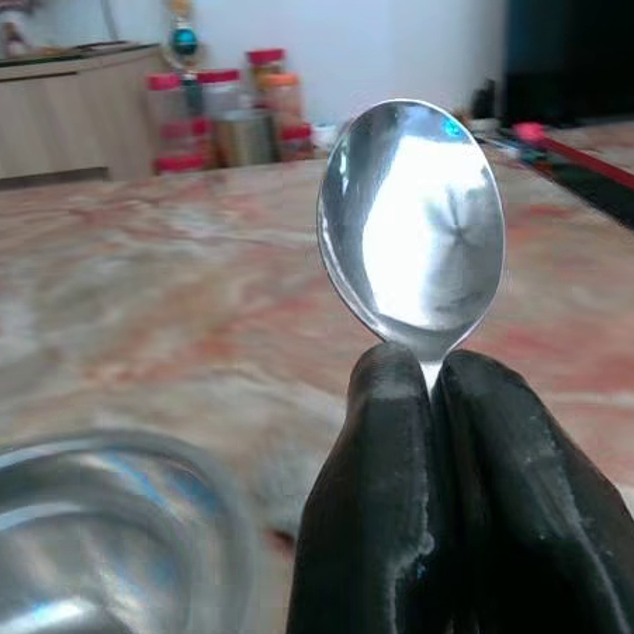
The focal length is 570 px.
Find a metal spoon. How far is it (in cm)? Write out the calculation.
Location: (413, 227)
Opposite edges: (332, 148), (492, 298)
Size in pixels = sqrt((492 - 332)^2 + (298 - 148)^2) = 219 px
Actual size: about 4.6 cm
Distance from the camera = focal length * actual size / size in pixels = 570 * 4.6 / 219 = 12.0 cm
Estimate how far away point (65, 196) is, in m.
0.775
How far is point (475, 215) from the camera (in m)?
0.121
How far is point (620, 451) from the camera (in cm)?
26.7
